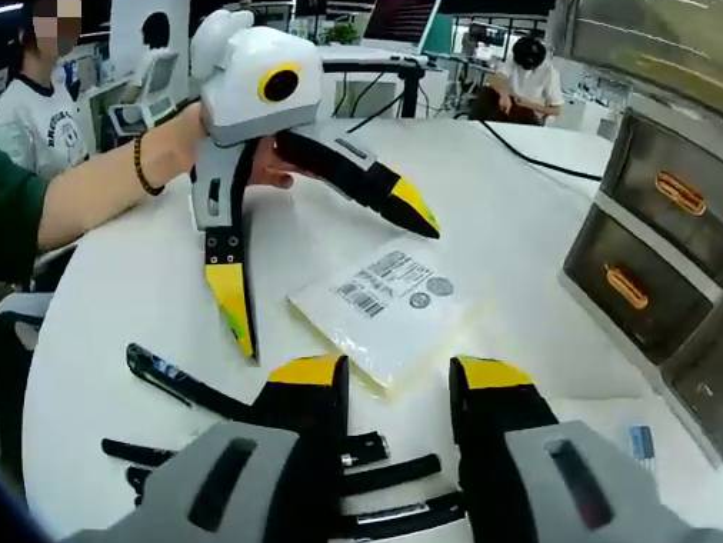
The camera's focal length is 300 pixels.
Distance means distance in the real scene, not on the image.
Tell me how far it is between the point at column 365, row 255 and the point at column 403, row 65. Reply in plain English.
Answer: About 38.0 centimetres apart.
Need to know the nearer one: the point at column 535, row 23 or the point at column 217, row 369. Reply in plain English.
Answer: The nearer one is the point at column 217, row 369.
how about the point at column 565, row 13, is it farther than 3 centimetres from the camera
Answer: yes
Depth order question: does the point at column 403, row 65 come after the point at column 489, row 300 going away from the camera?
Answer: yes
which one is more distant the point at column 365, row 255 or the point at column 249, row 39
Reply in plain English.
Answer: It would be the point at column 365, row 255.
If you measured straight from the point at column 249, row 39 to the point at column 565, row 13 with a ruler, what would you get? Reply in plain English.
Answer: Just about 15.9 centimetres.
